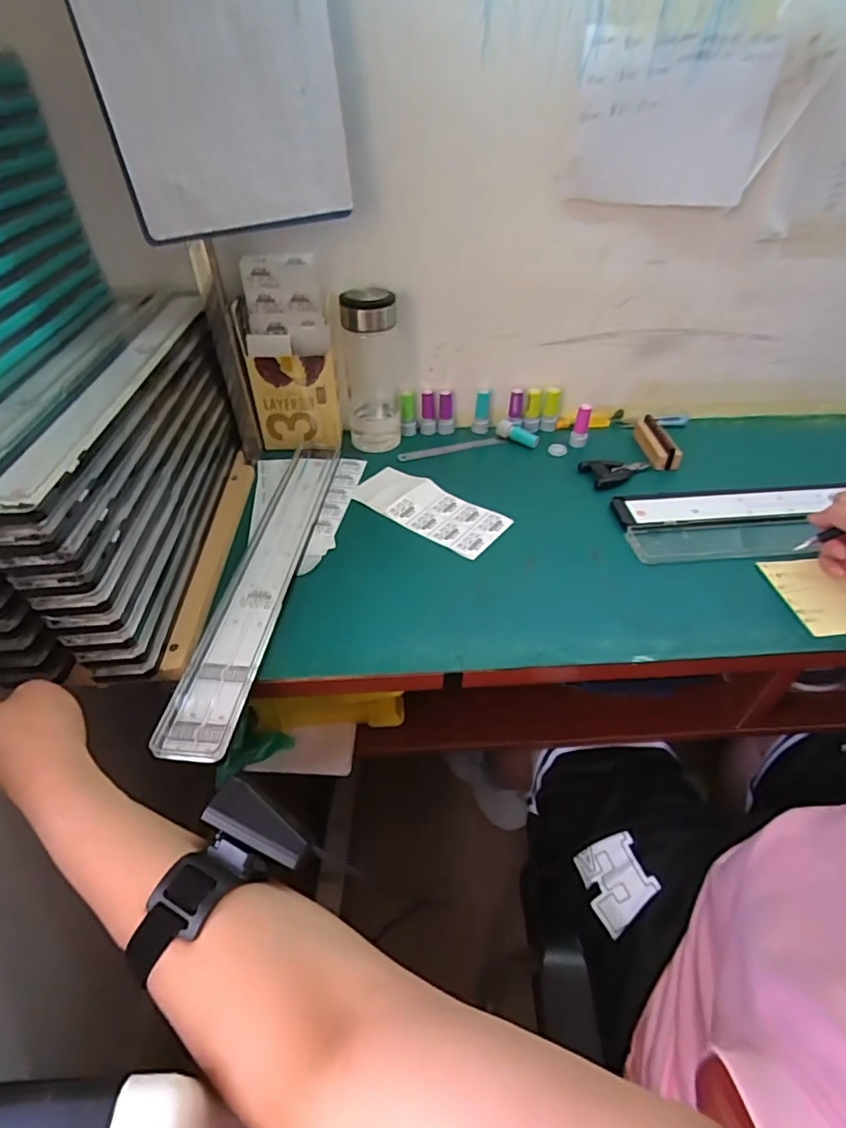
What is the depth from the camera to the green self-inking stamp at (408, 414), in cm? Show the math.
Edge pixels: (407, 391), (409, 437)
Physical size across the view ≈ 6.4 cm
Size in the image = √((409 − 407)² + (437 − 391)²) = 46 px
Focal length ≈ 540 px
Distance = focal length × physical size / size in the image = 540 × 6.4 / 46 = 75.1 cm
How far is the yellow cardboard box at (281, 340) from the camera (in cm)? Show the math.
Edge pixels: (271, 254), (306, 447)
Physical size across the view ≈ 25.3 cm
Size in the image = √((306 − 271)² + (447 − 254)²) = 196 px
Distance = focal length × physical size / size in the image = 540 × 25.3 / 196 = 69.7 cm
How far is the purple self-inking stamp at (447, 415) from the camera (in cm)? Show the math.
Edge pixels: (446, 390), (446, 435)
Physical size across the view ≈ 6.4 cm
Size in the image = 435 − 390 = 45 px
Distance = focal length × physical size / size in the image = 540 × 6.4 / 45 = 76.8 cm
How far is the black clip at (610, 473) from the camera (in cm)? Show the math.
Edge pixels: (577, 465), (651, 469)
Physical size across the view ≈ 9.6 cm
Size in the image = √((651 − 577)² + (469 − 465)²) = 74 px
Distance = focal length × physical size / size in the image = 540 × 9.6 / 74 = 70.1 cm
